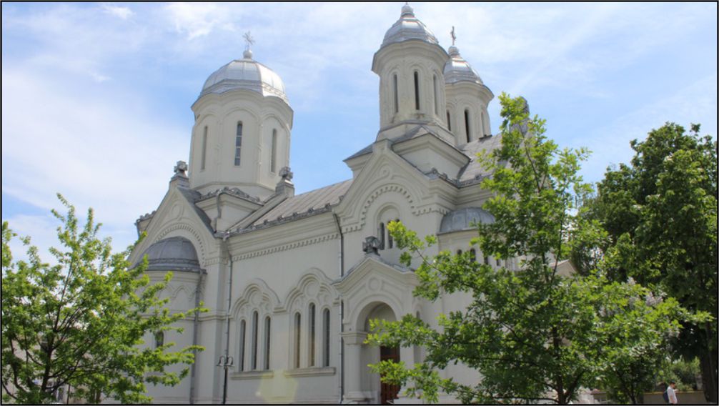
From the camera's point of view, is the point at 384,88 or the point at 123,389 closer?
the point at 123,389

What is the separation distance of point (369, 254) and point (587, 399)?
9.48 meters

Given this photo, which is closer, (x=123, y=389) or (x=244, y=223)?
(x=123, y=389)

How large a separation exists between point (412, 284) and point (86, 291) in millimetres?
9483

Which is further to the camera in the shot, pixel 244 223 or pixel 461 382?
pixel 244 223

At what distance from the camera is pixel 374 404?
60.3 feet

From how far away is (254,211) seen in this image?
27.4 metres

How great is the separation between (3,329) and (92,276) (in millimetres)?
1963

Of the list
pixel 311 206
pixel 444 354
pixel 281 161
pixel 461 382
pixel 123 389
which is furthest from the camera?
pixel 281 161

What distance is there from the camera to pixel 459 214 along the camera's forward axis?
738 inches

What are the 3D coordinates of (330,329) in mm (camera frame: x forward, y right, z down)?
(21125, -1067, 4650)

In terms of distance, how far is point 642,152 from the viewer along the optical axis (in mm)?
20891

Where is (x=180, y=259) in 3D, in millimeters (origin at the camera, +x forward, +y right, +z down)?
(25016, -7814, 2449)

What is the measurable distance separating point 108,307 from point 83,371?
1457 millimetres

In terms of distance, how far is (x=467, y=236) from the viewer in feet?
59.2

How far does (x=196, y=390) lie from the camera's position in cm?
2344

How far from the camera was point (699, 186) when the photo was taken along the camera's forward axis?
16.7 m

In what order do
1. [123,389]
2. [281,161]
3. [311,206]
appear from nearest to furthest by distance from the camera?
[123,389]
[311,206]
[281,161]

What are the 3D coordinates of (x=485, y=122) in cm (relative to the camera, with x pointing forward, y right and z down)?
(3191, 702, -448)

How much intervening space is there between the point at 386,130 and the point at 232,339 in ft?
35.1

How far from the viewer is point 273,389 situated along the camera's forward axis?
71.5 feet

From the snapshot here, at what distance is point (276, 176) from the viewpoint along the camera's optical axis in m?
30.4

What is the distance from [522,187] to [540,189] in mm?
278
